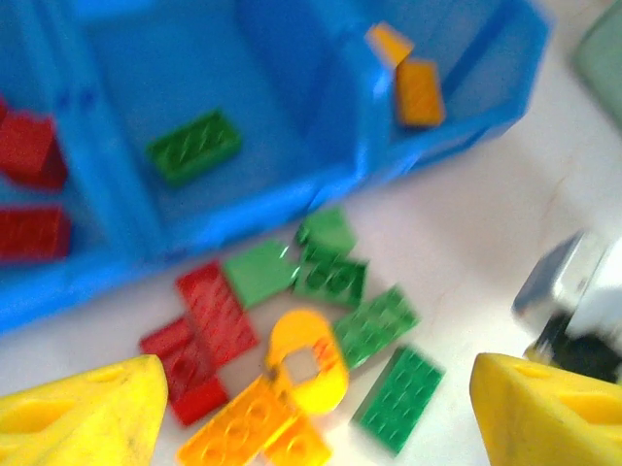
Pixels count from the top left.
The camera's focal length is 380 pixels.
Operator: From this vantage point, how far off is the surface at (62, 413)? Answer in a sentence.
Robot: The estimated depth of the surface at (62, 413) from the camera is 7 cm.
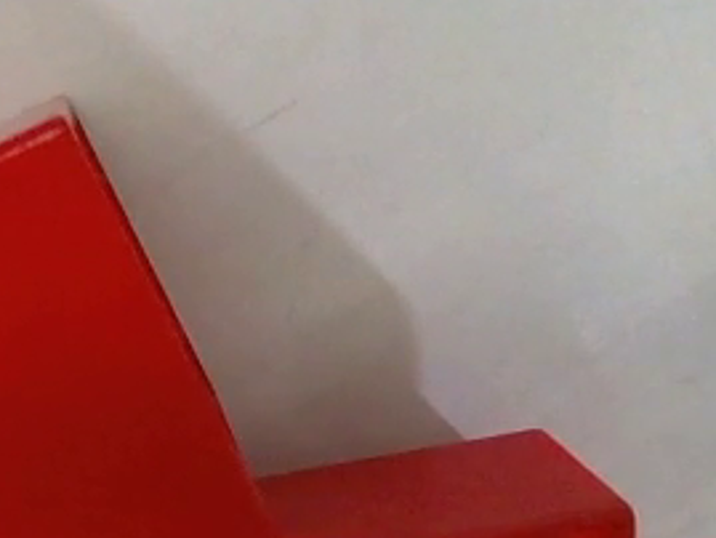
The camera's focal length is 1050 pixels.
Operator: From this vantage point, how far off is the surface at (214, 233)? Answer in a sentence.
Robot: The estimated depth of the surface at (214, 233) from the camera is 9 cm.
